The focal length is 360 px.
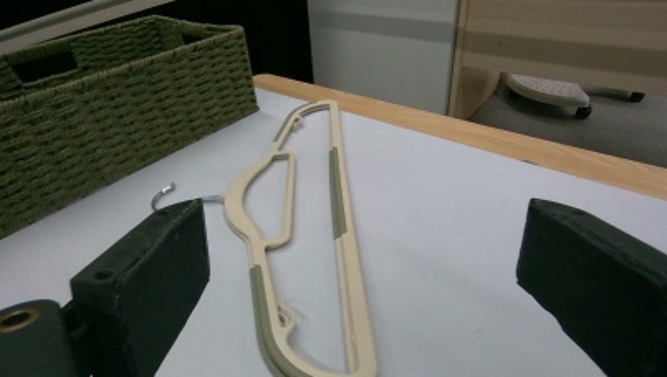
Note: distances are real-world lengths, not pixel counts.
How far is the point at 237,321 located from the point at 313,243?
0.302 feet

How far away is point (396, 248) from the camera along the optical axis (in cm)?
30.7

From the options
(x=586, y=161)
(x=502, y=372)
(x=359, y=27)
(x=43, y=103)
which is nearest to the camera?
(x=502, y=372)

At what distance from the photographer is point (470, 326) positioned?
245 millimetres

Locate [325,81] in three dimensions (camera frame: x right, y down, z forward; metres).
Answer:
(-0.042, -0.543, 1.832)

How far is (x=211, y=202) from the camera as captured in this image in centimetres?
38.2

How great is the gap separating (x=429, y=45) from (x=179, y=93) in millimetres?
1233

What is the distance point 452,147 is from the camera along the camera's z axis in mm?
423

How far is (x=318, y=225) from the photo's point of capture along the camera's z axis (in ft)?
1.108

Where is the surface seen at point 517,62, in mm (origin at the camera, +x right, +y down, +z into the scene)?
(669, -461, 1312)

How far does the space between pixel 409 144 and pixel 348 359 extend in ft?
0.908

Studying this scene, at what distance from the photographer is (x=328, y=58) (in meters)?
1.748

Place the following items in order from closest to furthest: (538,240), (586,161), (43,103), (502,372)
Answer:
(538,240) < (502,372) < (43,103) < (586,161)

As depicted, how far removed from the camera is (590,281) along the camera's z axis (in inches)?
2.93

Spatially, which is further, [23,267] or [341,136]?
[341,136]

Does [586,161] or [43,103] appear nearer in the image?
[43,103]

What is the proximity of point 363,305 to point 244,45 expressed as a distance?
0.396 m

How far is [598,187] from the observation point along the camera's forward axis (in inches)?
13.62

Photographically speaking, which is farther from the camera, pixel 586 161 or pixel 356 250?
pixel 586 161

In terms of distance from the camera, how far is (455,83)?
4.852 ft

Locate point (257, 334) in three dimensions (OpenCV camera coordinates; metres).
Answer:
(-0.054, 0.104, 0.252)

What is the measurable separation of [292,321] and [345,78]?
1633 mm

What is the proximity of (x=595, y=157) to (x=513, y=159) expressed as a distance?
0.368 ft
